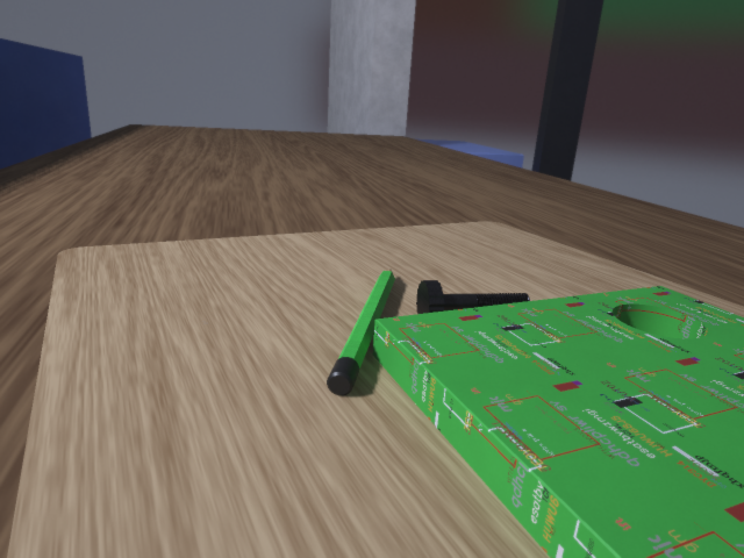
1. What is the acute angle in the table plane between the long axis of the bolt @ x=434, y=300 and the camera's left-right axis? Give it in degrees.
10°
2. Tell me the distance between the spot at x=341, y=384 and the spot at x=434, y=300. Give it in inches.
3.1 inches
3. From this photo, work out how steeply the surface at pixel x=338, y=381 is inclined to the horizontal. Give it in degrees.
88°
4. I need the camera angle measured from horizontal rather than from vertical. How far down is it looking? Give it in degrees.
19°
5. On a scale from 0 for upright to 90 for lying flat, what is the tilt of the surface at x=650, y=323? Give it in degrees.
0°
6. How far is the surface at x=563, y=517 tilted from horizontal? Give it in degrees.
90°
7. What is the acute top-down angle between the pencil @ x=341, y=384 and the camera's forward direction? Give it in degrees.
8°
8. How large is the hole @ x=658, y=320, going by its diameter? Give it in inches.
1.6 inches
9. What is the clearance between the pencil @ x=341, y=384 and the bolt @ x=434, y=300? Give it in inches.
0.7 inches
